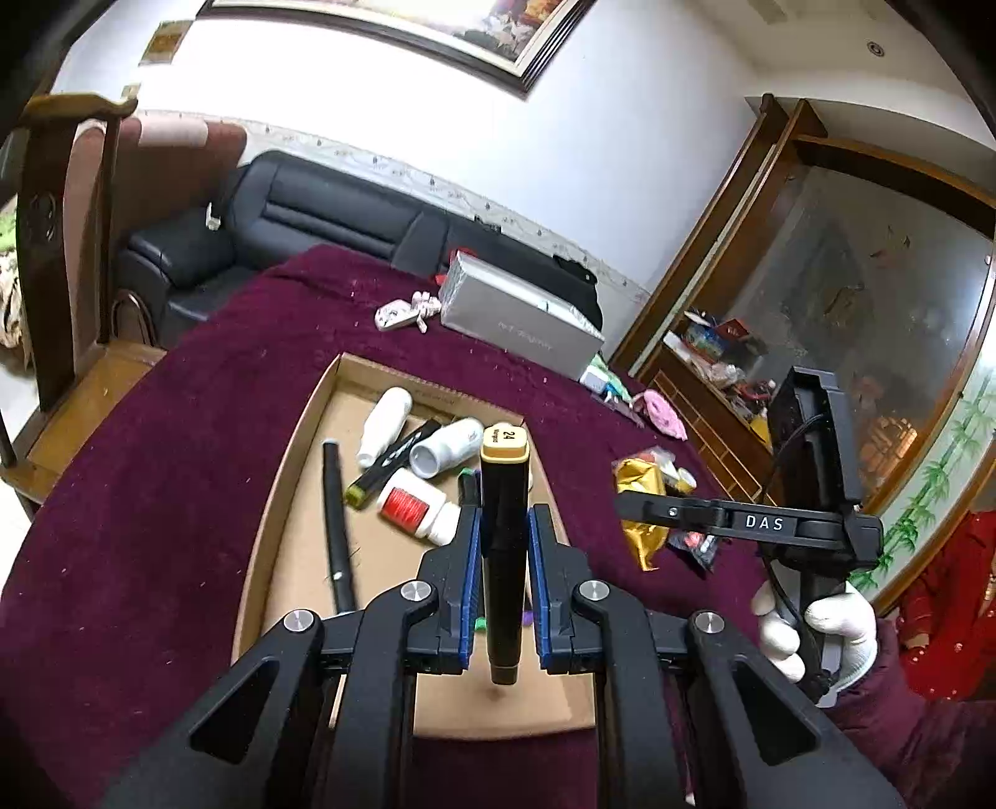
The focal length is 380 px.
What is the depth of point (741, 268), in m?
1.440
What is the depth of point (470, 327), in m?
0.614
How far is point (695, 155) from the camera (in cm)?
151.0
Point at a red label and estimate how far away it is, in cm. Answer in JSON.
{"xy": [403, 506], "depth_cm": 23.3}
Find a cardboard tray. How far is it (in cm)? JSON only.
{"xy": [288, 563], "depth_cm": 18.4}
